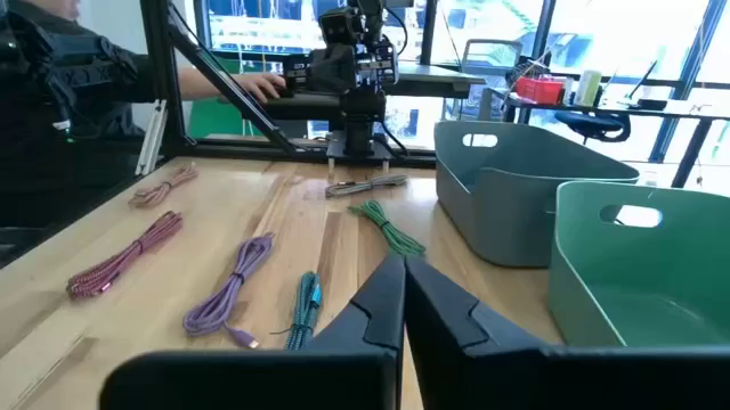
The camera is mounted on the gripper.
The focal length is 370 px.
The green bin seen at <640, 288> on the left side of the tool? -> no
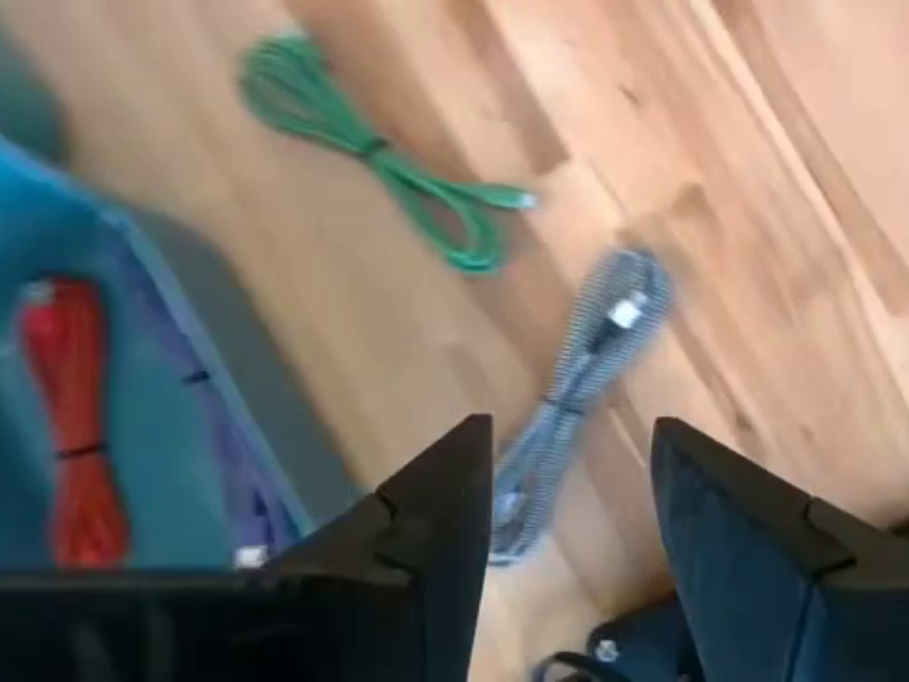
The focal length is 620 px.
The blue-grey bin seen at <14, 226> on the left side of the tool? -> yes
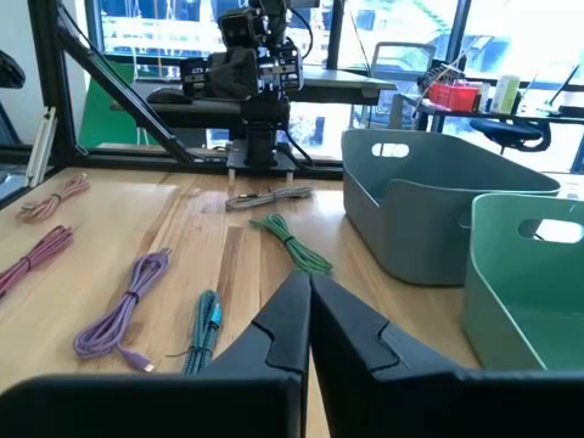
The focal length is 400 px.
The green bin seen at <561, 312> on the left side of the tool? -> no
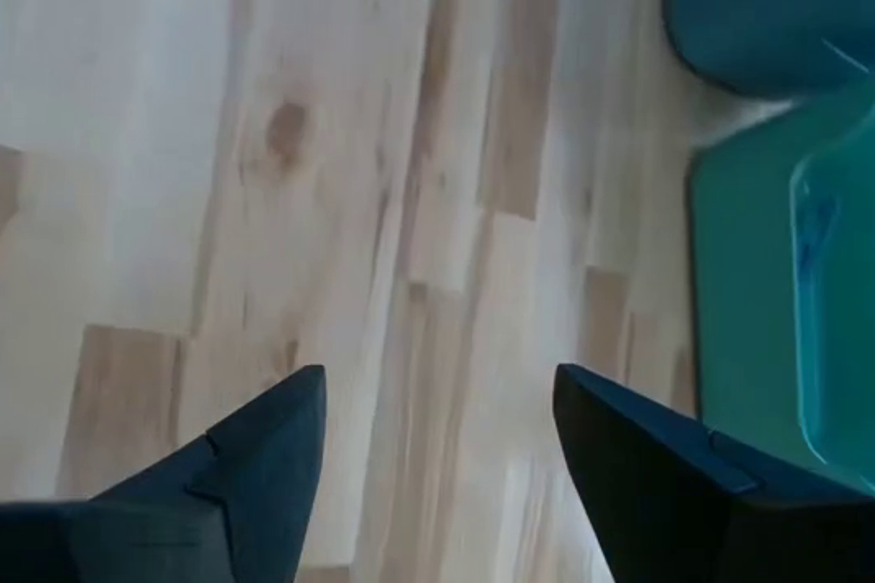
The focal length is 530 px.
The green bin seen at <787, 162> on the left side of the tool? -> no
